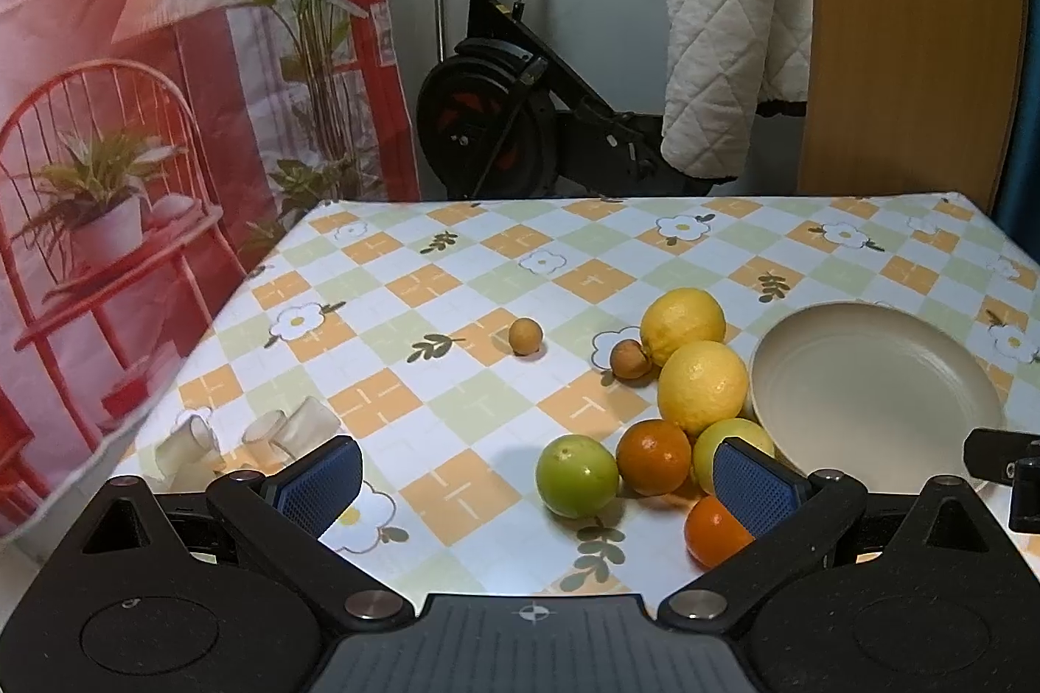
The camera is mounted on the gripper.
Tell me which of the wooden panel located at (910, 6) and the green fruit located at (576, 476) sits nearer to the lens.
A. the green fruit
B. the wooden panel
A.

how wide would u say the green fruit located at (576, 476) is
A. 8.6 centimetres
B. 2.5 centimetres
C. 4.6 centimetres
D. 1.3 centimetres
C.

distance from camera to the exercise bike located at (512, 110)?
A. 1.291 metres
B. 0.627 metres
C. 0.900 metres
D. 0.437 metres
A.

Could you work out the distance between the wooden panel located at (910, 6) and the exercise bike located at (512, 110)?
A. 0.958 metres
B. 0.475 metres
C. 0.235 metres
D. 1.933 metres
A.

